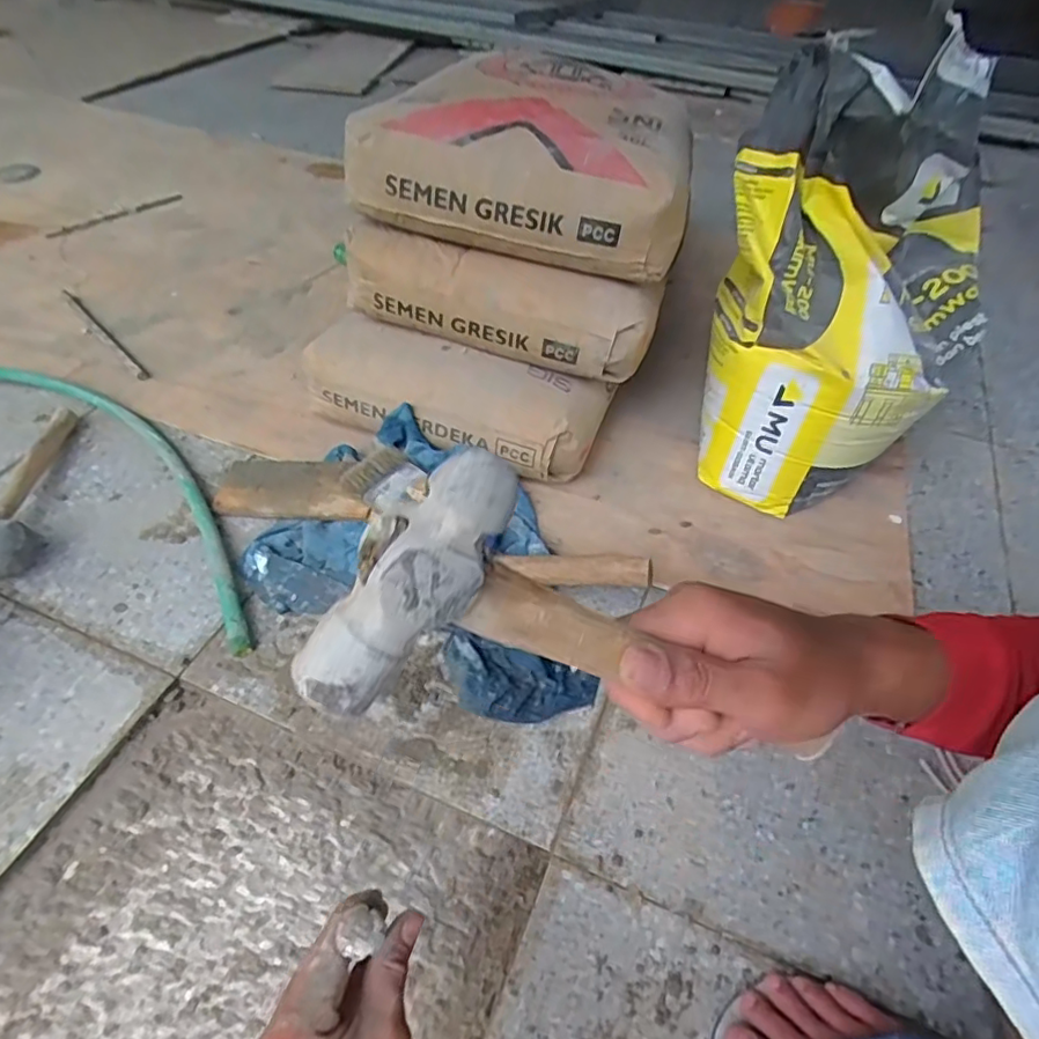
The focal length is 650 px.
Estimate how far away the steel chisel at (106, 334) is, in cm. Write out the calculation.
Opposite edges: (62, 290), (146, 380)
Physical size ≈ 19.3 cm
Apparent size = √((146 - 62)² + (380 - 290)²) = 123 px
Distance = focal length · physical size / apparent size = 650 · 19.3 / 123 = 102.0 cm
